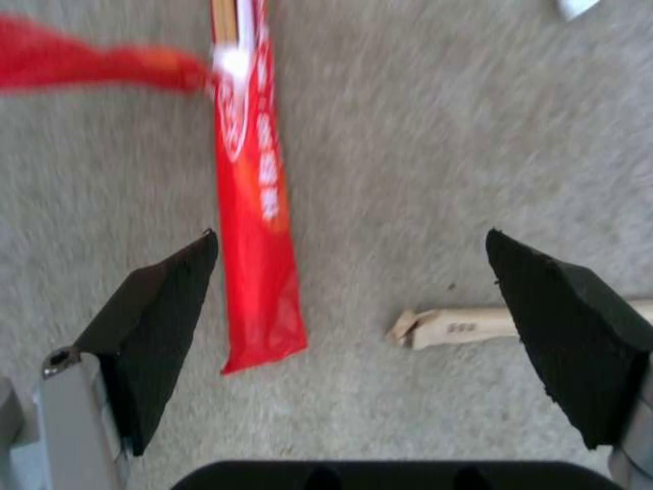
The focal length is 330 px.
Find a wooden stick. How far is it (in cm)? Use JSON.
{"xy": [456, 325], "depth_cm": 20.7}
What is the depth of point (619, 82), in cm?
22.1
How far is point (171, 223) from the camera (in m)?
0.200
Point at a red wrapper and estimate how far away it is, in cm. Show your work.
Position in the image: (266, 324)
Opposite edges: (218, 187), (286, 185)
Apparent size = sqrt((286 - 218)^2 + (187 - 185)^2) = 68 px
True size ≈ 3.7 cm
Distance = focal length * true size / apparent size = 330 * 3.7 / 68 = 18.0 cm
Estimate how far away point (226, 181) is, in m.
0.175
